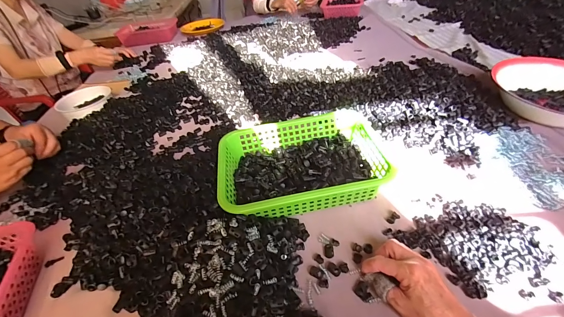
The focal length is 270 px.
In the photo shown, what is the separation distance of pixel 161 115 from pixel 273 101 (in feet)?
1.117

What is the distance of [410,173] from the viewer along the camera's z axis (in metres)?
0.553

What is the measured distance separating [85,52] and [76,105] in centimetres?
33.6

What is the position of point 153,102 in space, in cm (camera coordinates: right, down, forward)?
(-40.5, -17.4, 85.8)

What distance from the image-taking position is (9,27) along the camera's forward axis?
111.6cm

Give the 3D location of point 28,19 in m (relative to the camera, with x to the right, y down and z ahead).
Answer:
(-1.125, -0.614, 1.211)

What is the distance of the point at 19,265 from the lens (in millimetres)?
413

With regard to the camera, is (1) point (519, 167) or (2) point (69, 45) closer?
(1) point (519, 167)

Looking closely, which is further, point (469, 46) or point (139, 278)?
point (469, 46)

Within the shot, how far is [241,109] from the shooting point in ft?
2.564

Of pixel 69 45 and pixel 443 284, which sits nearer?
pixel 443 284

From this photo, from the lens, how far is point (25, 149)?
0.579 m

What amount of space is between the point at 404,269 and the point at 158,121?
72.7cm

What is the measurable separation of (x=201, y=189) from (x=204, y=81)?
57.4cm

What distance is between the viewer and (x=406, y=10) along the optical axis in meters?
1.561

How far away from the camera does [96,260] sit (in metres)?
0.445

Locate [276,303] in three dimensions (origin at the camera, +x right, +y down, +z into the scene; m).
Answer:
(-0.007, 0.186, 0.352)

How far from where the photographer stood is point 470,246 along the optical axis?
1.345 ft

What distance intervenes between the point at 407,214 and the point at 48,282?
0.610 meters

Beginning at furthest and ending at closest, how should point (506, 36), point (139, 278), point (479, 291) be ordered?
point (506, 36)
point (139, 278)
point (479, 291)

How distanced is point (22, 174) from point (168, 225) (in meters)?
0.396

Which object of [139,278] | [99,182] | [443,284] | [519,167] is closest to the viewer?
[443,284]

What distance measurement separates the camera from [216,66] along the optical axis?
3.278 feet
